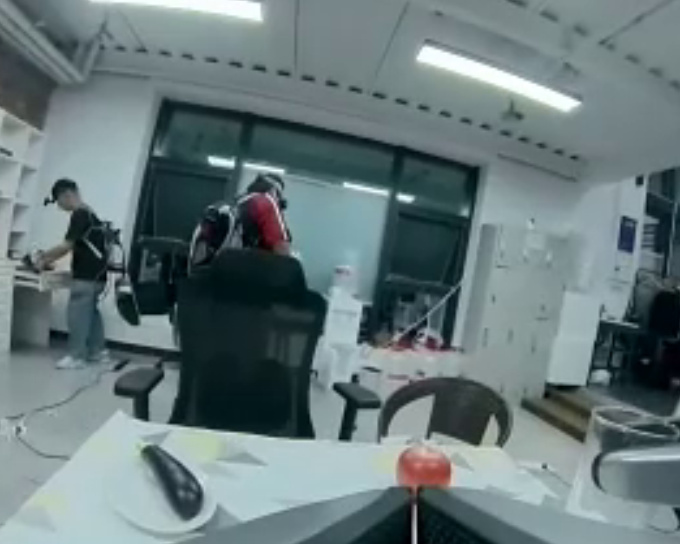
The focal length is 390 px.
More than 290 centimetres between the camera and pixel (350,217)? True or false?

True.

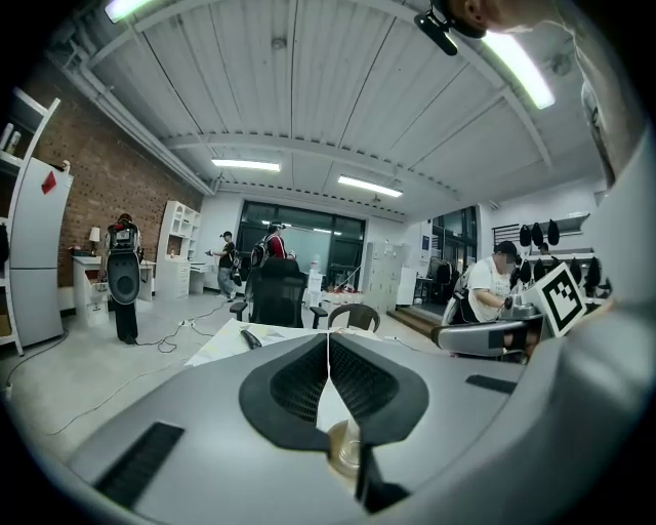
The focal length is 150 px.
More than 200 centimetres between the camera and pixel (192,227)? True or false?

True.

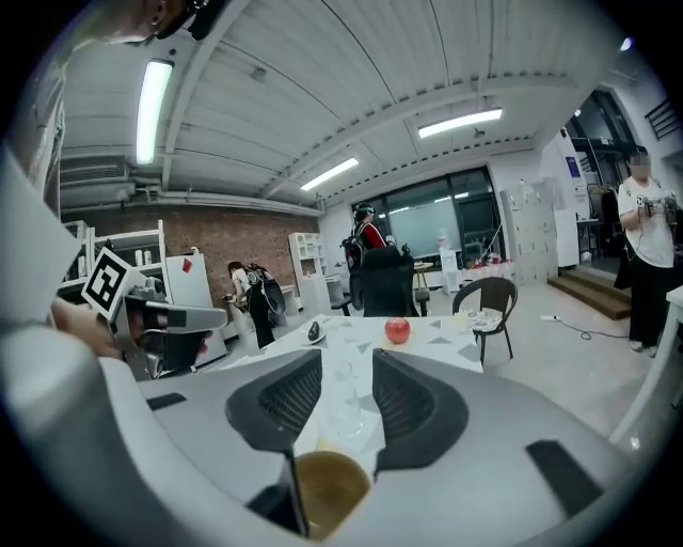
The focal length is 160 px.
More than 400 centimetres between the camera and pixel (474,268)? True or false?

False.

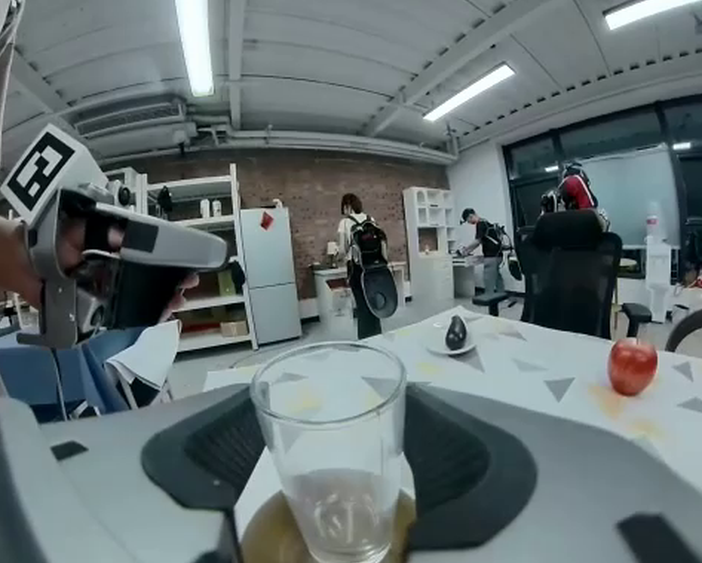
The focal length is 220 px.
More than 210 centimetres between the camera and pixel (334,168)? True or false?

True.

